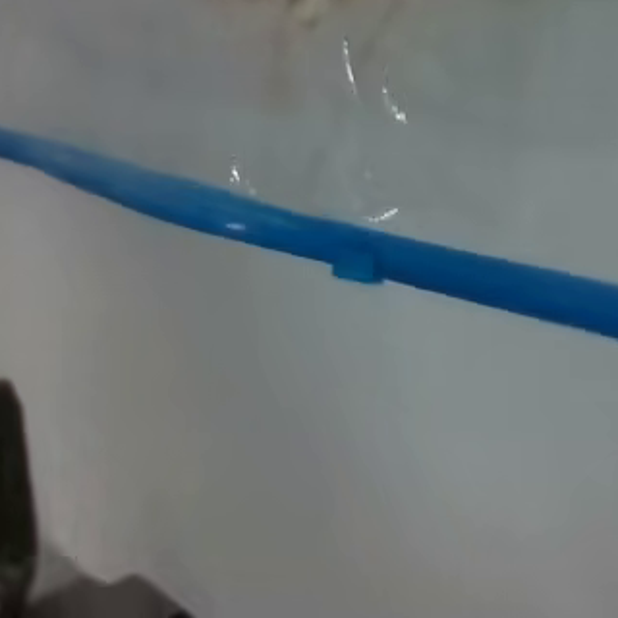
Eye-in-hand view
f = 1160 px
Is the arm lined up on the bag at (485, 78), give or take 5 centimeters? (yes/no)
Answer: Yes
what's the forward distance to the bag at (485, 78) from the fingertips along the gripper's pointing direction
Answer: Around 0.187 meters
